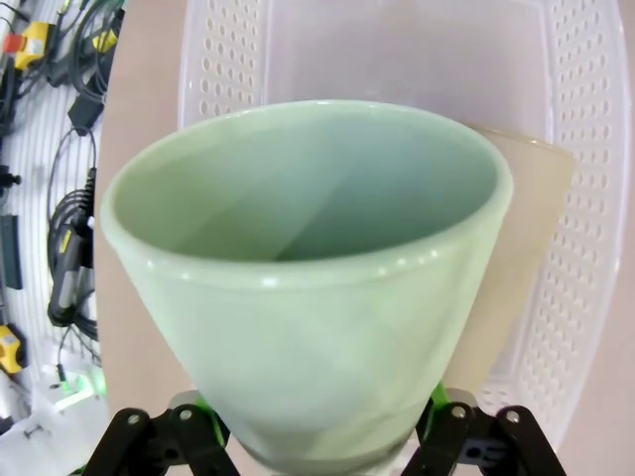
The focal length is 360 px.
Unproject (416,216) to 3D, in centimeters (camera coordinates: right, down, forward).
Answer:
(3.0, -1.1, 10.8)

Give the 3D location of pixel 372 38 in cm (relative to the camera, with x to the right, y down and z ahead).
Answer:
(3.6, -14.3, 21.1)

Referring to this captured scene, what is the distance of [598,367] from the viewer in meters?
0.197

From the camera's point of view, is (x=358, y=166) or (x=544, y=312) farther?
(x=544, y=312)

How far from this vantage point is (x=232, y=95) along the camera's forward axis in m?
0.192

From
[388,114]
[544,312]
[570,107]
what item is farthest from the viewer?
[544,312]

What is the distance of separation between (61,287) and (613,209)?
610 mm

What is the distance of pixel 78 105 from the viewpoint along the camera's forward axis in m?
0.433

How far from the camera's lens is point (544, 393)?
0.172m

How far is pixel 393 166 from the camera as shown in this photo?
0.107 metres

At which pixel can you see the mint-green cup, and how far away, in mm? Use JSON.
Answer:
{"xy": [309, 288], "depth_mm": 47}

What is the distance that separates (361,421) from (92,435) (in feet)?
1.993

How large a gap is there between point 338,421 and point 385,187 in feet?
0.235

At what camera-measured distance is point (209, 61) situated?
0.540ft

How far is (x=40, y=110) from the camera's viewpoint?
1.576ft

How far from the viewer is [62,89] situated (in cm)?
45.8

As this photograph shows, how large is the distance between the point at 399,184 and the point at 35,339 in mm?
777

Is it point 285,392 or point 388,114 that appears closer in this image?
point 285,392
